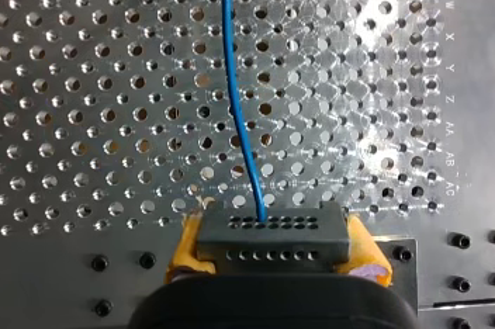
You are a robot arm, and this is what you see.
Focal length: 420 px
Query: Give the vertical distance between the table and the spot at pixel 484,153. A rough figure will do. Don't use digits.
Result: zero centimetres
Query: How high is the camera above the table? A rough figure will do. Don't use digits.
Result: twenty-eight centimetres
